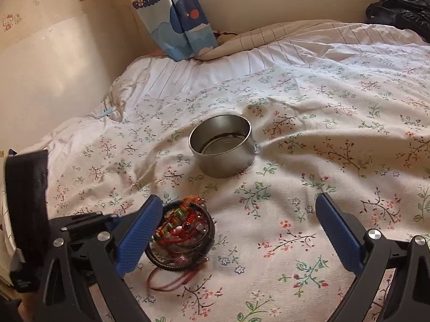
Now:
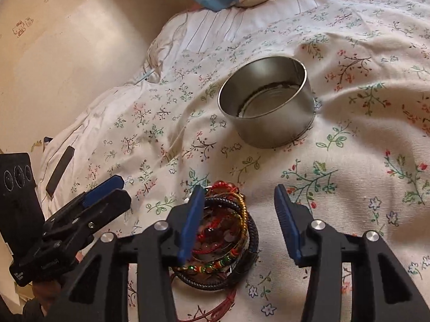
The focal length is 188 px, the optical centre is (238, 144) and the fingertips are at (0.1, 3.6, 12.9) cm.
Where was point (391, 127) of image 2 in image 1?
[304, 159]
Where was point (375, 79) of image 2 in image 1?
[297, 130]
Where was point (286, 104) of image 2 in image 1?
[235, 148]
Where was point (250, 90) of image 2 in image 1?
[208, 137]
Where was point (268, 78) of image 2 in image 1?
[222, 130]
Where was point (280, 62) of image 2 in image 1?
[232, 119]
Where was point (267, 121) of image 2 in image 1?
[222, 159]
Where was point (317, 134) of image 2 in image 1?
[256, 167]
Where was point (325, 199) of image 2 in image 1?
[264, 203]
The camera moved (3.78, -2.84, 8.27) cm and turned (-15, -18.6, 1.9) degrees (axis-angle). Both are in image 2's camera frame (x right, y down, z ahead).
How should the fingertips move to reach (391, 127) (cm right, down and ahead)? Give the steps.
Same point in image 1: (304, 159)
Lens distortion: too large to triangulate
Depth by eye ≈ 11.5 cm
Right of the camera ≈ 12.4 cm
Down from the camera ≈ -1.4 cm
From the fingertips = (right, down, depth) - fingertips = (12.4, -1.4, 11.5) - (0.1, 3.6, 12.9) = (12.3, -5.0, -1.4) cm
Would the fingertips close on that exact spot? no
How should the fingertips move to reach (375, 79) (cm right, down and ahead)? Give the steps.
Same point in image 1: (297, 130)
Lens distortion: too large to triangulate
Depth by eye ≈ 13.5 cm
Right of the camera ≈ 12.9 cm
Down from the camera ≈ -6.2 cm
From the fingertips = (right, down, depth) - fingertips = (12.9, -6.2, 13.5) - (0.1, 3.6, 12.9) = (12.8, -9.8, 0.6) cm
Would the fingertips close on that exact spot? no
